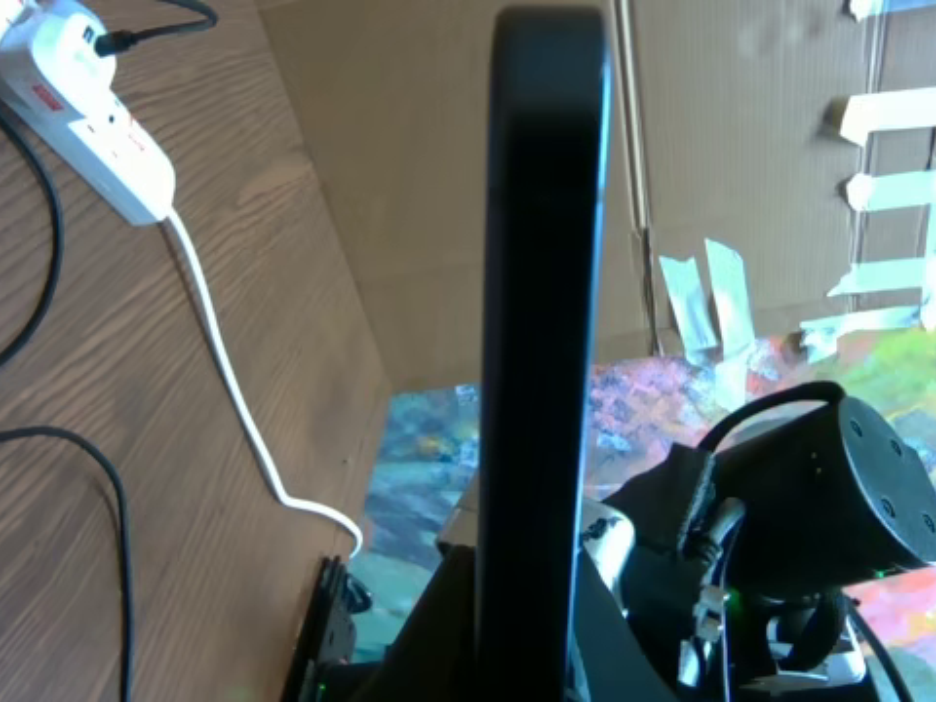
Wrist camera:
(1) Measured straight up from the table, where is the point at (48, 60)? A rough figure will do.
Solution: approx. 5 centimeters
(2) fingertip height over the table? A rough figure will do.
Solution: approx. 29 centimeters
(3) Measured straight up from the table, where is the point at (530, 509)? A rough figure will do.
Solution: approx. 31 centimeters
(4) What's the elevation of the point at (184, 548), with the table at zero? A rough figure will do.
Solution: approx. 0 centimeters
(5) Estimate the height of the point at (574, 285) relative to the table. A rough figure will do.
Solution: approx. 31 centimeters
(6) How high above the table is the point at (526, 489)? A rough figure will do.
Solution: approx. 31 centimeters
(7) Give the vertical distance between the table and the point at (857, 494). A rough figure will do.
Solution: approx. 39 centimeters
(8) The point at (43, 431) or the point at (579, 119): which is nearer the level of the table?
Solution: the point at (43, 431)
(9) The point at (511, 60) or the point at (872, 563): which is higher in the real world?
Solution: the point at (872, 563)
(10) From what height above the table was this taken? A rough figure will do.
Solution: approx. 31 centimeters
